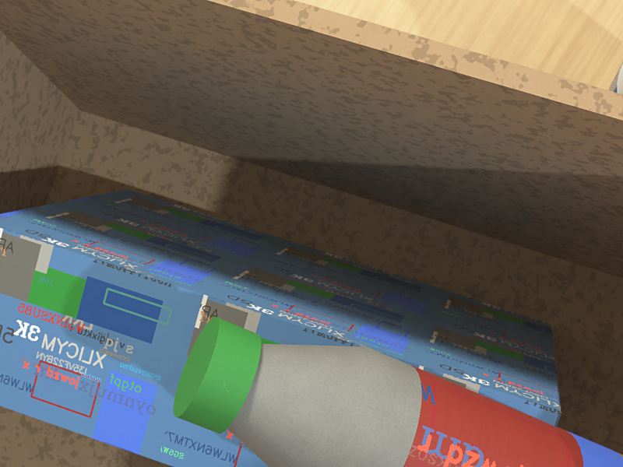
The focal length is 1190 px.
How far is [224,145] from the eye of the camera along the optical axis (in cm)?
53.0

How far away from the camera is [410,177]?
469 mm

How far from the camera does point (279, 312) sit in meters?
0.382

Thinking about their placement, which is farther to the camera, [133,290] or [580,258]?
[580,258]

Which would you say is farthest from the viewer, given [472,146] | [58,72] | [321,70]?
[58,72]

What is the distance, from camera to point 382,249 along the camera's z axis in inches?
21.12

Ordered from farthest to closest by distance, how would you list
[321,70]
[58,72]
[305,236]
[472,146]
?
[305,236] > [58,72] > [472,146] > [321,70]

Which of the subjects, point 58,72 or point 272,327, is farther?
point 58,72

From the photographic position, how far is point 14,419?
1.764 ft

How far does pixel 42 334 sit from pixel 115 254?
36 millimetres

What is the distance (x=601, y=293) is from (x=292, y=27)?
248mm

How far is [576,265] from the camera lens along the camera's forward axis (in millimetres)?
527

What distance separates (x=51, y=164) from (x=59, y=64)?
80 mm

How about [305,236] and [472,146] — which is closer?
[472,146]

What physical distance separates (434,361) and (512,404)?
0.029m

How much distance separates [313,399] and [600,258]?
216mm

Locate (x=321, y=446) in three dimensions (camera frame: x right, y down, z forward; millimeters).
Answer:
(3, 58, 323)

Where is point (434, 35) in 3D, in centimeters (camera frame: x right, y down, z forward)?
(5.8, -9.3, 55.5)

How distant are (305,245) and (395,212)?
1.72 inches

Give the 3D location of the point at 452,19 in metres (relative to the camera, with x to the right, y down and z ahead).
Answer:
(0.066, -0.100, 0.556)

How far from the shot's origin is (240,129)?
486mm

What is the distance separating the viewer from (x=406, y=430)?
326 millimetres

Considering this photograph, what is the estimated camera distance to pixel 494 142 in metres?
0.380
